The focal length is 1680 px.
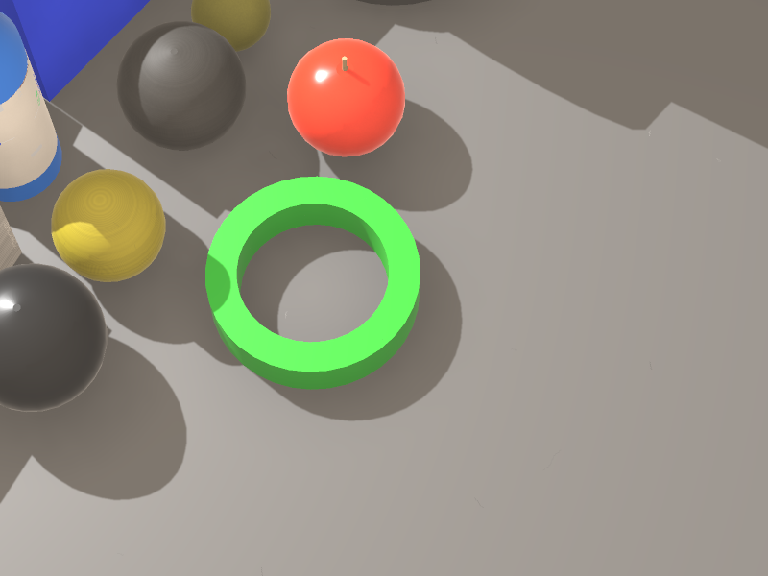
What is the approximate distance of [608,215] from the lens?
0.875 m

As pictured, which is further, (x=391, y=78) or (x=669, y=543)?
(x=391, y=78)

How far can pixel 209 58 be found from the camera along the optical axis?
843mm

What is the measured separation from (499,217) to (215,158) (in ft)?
0.504

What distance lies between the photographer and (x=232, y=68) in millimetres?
853

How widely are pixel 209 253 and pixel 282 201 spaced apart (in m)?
0.046

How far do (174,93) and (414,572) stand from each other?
26.4 cm

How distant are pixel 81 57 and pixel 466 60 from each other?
0.208m

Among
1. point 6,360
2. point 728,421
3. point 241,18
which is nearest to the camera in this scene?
point 6,360

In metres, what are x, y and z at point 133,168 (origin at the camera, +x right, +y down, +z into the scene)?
(-0.132, -0.063, 0.888)

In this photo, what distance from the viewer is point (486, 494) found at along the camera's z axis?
2.668 ft

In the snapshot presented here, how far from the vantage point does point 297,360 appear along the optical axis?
0.817m

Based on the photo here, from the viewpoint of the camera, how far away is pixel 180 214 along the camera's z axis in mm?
876

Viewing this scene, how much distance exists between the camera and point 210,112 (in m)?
0.846

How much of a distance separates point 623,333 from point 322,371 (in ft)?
0.510

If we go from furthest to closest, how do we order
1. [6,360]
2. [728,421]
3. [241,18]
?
[241,18]
[728,421]
[6,360]

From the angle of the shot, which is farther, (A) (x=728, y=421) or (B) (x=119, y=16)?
(B) (x=119, y=16)

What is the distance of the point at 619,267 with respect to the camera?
86.3 centimetres

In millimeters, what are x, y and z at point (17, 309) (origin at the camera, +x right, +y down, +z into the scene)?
(-169, 10, 776)

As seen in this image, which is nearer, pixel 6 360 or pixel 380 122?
pixel 6 360

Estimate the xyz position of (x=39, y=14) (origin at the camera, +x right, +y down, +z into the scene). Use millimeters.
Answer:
(-173, -137, 845)

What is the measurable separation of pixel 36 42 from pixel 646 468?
0.374 metres

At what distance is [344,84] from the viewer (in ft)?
2.768
